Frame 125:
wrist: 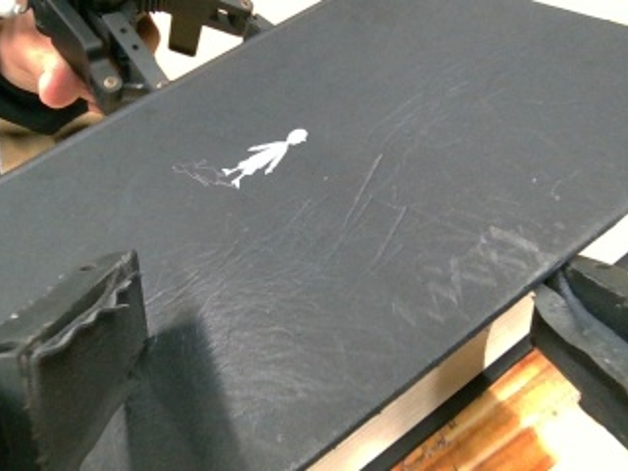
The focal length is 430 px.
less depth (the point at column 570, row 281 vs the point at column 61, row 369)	The point at column 61, row 369.
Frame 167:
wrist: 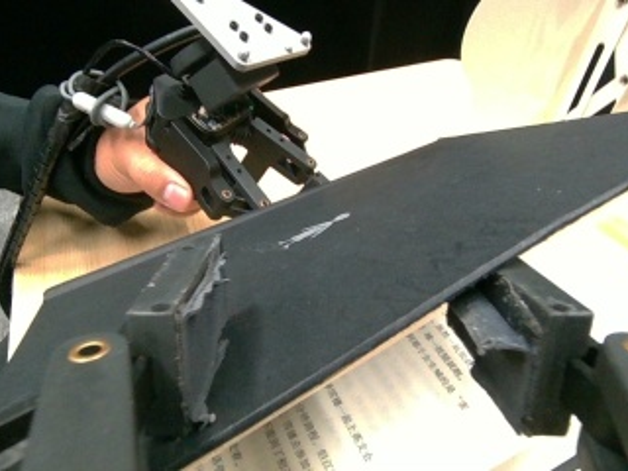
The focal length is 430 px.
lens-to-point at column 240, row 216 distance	0.232 m.
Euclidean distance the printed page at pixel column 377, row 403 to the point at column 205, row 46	0.214 m.
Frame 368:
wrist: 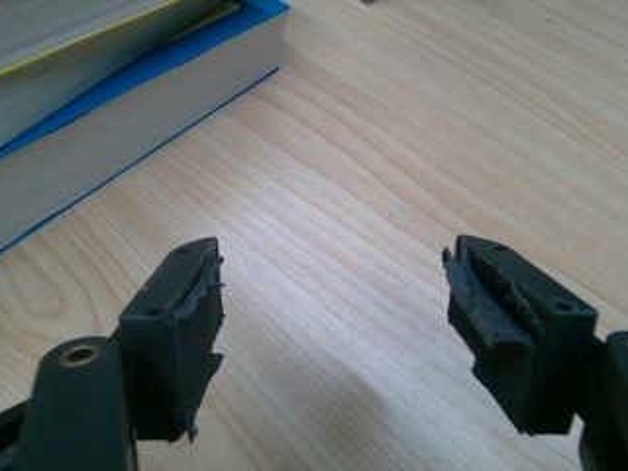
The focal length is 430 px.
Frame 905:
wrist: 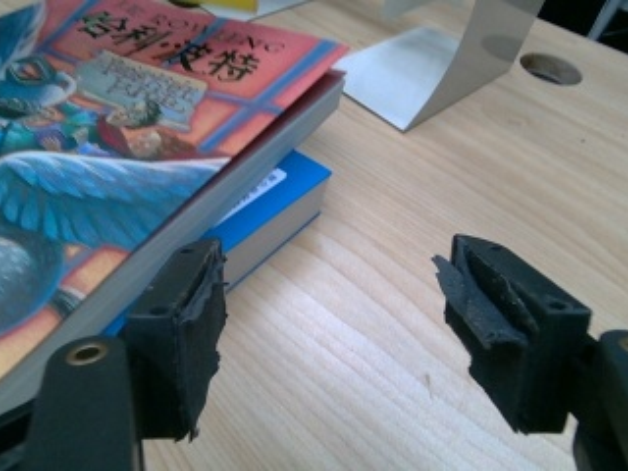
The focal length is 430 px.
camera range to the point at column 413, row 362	0.175 m.
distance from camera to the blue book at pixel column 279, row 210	0.173 m.
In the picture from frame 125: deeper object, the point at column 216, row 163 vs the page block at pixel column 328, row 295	The point at column 216, row 163.
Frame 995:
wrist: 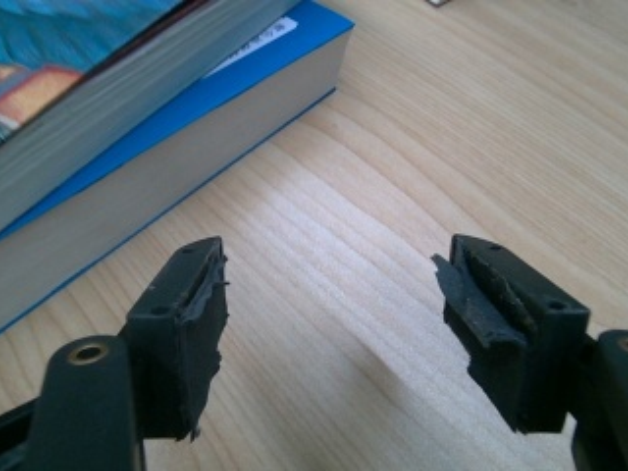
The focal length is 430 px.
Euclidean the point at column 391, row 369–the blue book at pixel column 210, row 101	0.094 m.
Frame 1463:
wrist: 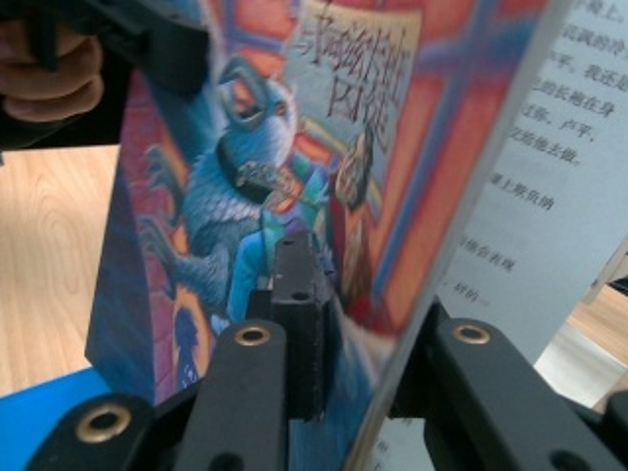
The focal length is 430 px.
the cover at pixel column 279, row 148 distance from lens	0.135 m.
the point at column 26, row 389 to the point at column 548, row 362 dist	0.351 m.
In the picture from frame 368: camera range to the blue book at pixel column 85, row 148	0.132 m.
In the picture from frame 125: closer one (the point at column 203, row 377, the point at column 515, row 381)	The point at column 203, row 377.
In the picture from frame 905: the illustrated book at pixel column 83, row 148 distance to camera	0.157 m.
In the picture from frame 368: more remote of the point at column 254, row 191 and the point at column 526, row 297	The point at column 254, row 191.
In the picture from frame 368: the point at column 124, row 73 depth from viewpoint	0.133 m.
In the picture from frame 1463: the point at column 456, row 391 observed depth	0.062 m.
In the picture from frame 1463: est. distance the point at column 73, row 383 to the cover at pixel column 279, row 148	0.189 m.
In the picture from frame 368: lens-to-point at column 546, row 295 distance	0.070 m.
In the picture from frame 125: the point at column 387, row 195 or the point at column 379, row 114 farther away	The point at column 379, row 114.
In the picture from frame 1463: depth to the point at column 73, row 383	0.230 m.
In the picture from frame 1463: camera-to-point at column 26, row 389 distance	0.225 m.
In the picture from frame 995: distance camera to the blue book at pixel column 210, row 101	0.123 m.
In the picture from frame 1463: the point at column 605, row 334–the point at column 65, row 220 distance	0.483 m.
